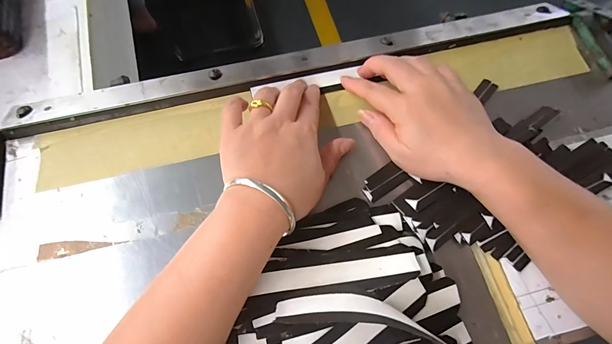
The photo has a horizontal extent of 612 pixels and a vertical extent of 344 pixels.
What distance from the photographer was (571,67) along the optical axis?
35.8cm

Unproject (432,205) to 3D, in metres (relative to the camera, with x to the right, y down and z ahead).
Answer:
(0.107, 0.029, 0.284)

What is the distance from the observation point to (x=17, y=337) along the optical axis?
0.790 feet

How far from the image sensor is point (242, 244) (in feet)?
0.69

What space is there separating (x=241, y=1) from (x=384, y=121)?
3.530 feet

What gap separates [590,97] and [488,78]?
106 mm

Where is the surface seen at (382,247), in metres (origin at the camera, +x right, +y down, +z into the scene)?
(0.060, 0.060, 0.263)

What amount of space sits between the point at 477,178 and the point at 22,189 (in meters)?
0.38

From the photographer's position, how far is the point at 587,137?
326 mm

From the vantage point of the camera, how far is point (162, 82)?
0.32 metres

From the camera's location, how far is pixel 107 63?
51.0 cm

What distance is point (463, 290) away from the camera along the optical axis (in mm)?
276

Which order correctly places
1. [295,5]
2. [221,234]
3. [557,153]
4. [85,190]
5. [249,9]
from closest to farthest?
[221,234] → [85,190] → [557,153] → [249,9] → [295,5]

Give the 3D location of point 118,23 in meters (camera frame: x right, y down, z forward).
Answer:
(-0.361, -0.287, 0.621)

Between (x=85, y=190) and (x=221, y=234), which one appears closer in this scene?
(x=221, y=234)

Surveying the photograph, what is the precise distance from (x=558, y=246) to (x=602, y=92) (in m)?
0.22

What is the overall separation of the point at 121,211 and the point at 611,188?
43.7cm

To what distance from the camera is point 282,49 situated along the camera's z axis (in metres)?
1.57

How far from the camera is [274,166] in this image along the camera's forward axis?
24.2 centimetres

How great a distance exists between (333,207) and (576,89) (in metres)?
0.29

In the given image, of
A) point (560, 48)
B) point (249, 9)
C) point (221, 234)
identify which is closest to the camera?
point (221, 234)

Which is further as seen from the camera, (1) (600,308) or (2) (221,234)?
(1) (600,308)

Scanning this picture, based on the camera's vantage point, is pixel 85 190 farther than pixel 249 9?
No
